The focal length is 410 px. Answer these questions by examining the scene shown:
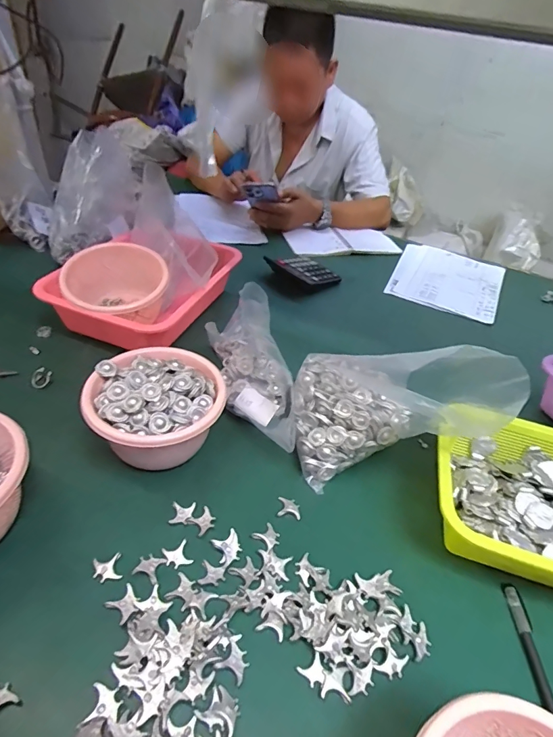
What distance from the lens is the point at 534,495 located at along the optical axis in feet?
1.457

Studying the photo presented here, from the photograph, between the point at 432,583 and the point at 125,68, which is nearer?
the point at 432,583

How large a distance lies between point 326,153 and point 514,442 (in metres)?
0.914

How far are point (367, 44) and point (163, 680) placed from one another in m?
1.855

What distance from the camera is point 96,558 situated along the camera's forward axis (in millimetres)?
378

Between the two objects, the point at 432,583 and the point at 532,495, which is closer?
the point at 432,583

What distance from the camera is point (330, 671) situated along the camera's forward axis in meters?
0.333

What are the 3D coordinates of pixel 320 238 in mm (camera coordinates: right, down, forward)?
(106, -318, 992)

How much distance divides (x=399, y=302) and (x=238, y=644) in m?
0.684

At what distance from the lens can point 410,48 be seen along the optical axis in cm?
148.7

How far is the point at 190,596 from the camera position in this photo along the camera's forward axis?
364 mm

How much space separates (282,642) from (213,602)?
69 millimetres

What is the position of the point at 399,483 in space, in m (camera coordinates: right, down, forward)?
(0.150, 0.139, 0.493)

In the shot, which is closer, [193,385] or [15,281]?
[193,385]

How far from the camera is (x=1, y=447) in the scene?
404mm

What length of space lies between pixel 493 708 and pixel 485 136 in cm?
196.7

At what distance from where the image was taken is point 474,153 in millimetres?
1718

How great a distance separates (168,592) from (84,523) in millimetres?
109

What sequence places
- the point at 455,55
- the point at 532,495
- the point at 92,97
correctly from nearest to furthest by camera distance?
the point at 532,495, the point at 455,55, the point at 92,97

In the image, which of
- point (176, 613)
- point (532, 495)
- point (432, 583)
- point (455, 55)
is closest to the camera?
point (176, 613)

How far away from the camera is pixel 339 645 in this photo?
0.342 metres

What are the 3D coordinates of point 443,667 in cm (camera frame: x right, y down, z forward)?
(14.3, 25.4, 34.6)

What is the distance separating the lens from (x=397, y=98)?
63.00 inches
